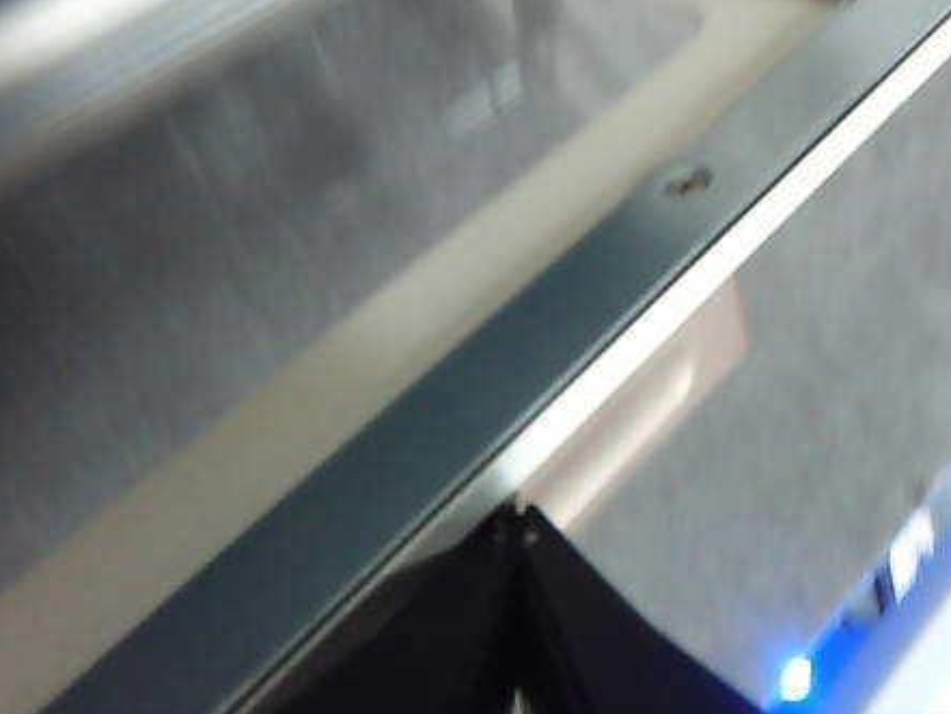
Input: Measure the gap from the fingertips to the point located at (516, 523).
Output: Approximately 7 millimeters.
